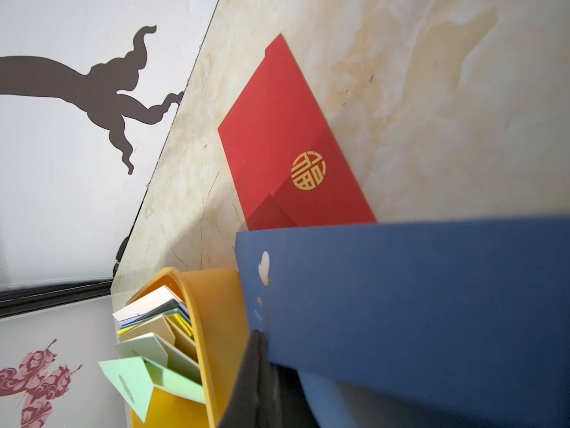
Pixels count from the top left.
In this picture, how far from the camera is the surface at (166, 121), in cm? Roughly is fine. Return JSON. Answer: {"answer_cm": 38}
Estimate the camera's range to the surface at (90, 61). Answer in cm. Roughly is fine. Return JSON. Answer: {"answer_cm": 29}
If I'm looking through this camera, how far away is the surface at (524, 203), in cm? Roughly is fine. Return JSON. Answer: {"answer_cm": 11}
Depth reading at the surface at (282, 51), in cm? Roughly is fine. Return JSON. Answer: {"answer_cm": 20}
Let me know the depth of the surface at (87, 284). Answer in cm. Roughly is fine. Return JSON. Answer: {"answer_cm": 67}
